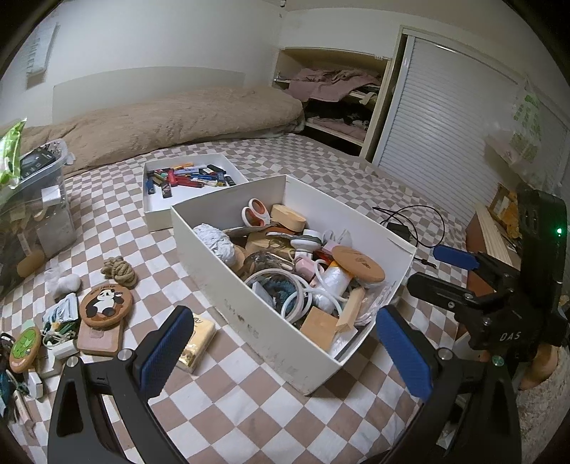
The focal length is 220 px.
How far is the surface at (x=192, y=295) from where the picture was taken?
roughly 31.3 centimetres

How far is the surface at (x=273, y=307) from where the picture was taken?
roughly 28.4 centimetres

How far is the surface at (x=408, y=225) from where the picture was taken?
roughly 61.7 centimetres

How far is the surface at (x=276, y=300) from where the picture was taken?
roughly 28.8 centimetres

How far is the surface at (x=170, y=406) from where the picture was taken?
roughly 17.7 centimetres

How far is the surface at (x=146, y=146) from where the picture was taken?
roughly 69.1 centimetres

